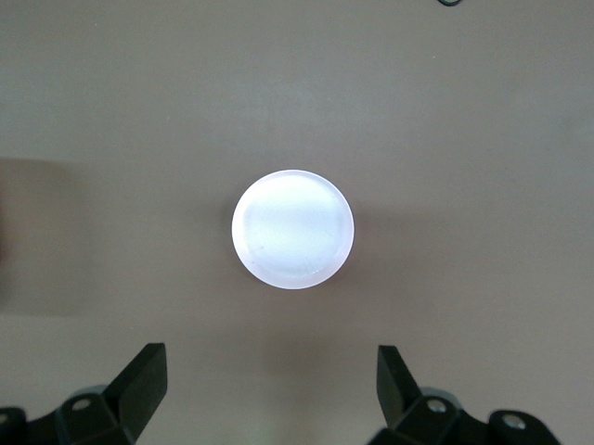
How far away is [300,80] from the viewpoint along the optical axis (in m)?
0.526

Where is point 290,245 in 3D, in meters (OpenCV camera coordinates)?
(-0.013, 0.033, 0.561)

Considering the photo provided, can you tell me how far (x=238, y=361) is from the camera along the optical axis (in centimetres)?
59.9

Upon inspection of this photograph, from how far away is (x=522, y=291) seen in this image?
571 mm

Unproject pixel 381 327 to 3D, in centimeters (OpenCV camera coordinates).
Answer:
(13.5, 17.0, 58.5)

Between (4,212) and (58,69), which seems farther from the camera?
(4,212)

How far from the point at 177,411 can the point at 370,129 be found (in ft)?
1.868

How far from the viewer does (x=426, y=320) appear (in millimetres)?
582

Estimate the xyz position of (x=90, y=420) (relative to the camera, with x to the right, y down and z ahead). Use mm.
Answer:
(-58, 55, 99)

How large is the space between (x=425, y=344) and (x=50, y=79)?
2.347 ft

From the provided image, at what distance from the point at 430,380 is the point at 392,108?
1.467ft

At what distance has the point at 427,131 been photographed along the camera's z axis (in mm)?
534

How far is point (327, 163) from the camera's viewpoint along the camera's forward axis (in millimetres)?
545

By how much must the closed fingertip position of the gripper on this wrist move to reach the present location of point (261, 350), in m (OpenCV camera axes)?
(-0.052, 0.151, 0.432)

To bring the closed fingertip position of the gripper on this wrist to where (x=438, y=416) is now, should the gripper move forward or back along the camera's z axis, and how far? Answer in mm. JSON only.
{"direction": "back", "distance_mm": 64}

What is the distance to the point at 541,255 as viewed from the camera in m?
0.561

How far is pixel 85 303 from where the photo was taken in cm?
58.9

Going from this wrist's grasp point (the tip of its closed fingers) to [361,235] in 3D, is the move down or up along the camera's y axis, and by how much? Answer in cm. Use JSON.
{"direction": "up", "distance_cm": 4.2}

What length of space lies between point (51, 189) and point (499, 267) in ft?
2.356

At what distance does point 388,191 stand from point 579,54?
331 millimetres

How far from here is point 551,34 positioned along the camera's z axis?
1.666 ft

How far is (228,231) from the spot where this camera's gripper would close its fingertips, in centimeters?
41.7

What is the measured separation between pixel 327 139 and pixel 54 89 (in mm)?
417

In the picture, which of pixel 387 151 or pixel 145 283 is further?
pixel 145 283
